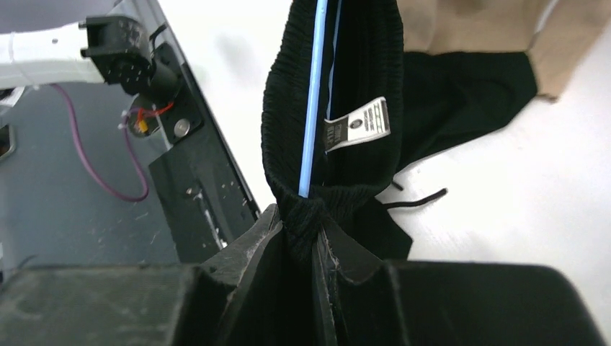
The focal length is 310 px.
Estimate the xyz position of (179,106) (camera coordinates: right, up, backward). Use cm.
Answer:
(-20.6, 10.9, -51.6)

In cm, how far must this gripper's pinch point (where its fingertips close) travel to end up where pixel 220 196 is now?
33.0

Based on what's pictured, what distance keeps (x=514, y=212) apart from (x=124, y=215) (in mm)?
555

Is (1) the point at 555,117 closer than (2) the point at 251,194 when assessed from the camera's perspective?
Yes

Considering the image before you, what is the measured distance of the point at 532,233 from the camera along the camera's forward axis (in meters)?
0.320

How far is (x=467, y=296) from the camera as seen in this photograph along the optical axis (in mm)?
32

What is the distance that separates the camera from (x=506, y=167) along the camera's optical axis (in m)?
0.342

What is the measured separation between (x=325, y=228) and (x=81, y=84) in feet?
2.394

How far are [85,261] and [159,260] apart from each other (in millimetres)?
161

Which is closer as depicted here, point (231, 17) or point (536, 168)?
point (536, 168)

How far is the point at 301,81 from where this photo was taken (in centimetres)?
15.4

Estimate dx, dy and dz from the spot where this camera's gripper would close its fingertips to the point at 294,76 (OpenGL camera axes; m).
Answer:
(-0.002, 0.065, -0.005)

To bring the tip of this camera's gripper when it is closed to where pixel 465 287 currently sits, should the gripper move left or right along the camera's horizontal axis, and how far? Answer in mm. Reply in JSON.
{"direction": "right", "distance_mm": 19}

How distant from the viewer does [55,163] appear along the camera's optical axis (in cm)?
60.4

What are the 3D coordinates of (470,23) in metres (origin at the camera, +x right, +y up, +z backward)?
(0.209, 0.185, -0.385)

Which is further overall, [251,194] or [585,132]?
[251,194]

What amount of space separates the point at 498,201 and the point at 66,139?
742mm

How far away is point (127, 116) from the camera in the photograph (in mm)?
557

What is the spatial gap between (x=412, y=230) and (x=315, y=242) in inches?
11.14

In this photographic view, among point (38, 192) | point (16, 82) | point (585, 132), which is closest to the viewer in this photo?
point (585, 132)

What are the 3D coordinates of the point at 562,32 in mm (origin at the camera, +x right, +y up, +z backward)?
(282, 152, -334)

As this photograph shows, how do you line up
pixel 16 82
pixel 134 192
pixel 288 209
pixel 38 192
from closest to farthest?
1. pixel 288 209
2. pixel 16 82
3. pixel 134 192
4. pixel 38 192

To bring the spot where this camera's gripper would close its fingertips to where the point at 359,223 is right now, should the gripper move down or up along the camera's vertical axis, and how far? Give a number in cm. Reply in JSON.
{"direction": "down", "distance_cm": 4.1}

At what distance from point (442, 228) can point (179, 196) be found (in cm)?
37.2

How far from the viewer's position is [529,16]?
13.66 inches

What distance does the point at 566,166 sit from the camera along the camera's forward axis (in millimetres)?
324

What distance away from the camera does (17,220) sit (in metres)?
0.606
